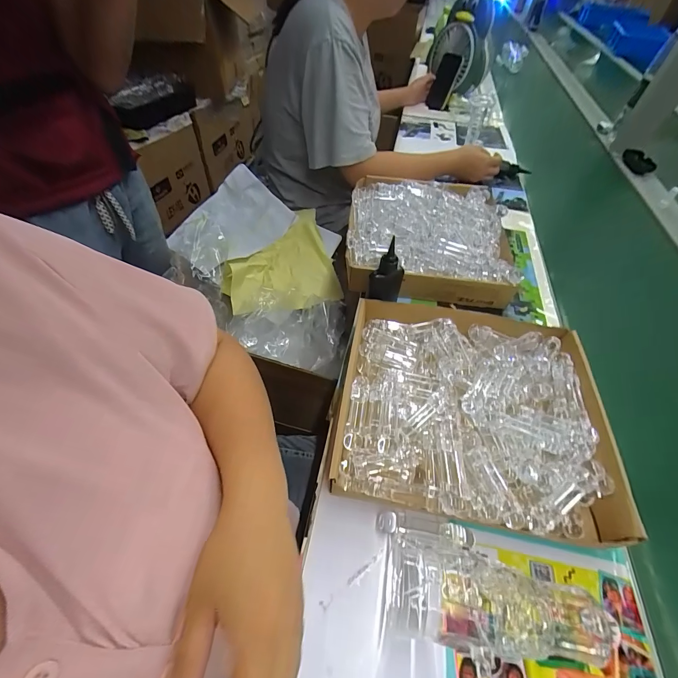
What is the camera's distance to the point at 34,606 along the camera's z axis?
6.31 inches

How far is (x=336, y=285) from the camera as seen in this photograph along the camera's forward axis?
2.614 feet

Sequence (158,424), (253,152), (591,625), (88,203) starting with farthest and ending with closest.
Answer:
(253,152), (88,203), (591,625), (158,424)

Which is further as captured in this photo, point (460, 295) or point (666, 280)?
point (666, 280)

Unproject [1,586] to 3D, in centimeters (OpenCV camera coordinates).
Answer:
(-15.3, 11.2, 15.1)

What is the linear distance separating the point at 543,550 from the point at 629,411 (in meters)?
1.118

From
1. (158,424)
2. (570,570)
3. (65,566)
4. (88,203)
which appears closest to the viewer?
(65,566)

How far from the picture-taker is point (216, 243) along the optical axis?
0.731m

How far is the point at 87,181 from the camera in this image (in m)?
0.529

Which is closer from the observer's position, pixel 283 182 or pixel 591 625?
pixel 591 625

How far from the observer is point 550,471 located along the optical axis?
1.184 ft

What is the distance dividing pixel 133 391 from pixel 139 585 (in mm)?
116

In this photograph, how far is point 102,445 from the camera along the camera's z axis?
201 millimetres

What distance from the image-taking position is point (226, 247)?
73.9 centimetres

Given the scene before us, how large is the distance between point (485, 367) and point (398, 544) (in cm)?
23.6

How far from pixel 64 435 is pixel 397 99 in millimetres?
1451

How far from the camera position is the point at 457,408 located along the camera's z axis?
15.78 inches

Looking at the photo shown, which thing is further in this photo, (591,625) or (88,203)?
(88,203)

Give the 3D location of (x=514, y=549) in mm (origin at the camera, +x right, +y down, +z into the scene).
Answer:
(184, 221, 357)

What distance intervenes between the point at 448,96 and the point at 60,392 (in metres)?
1.531

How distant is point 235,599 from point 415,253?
0.514 meters

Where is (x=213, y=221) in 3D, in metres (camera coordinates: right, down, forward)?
(-0.337, -0.317, 0.897)

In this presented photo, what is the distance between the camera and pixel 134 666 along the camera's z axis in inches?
7.55
